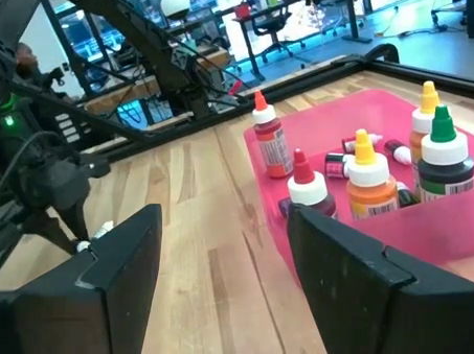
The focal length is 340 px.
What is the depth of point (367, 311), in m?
0.07
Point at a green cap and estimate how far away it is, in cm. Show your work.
Location: (444, 134)
Edges: (443, 105), (443, 142)
Apparent size = 142 − 105 = 37 px
Real size ≈ 2.5 cm
Distance from the camera = focal length × real size ÷ apparent size = 340 × 2.5 ÷ 37 = 23.0 cm
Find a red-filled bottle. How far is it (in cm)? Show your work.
Location: (276, 155)
Edges: (257, 91), (283, 177)
Apparent size = √((283 − 257)² + (177 − 91)²) = 90 px
Real size ≈ 11.9 cm
Distance from the camera = focal length × real size ÷ apparent size = 340 × 11.9 ÷ 90 = 45.0 cm
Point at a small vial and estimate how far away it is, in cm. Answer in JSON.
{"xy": [397, 149], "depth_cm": 39.1}
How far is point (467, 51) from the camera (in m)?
2.61
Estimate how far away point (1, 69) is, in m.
0.37
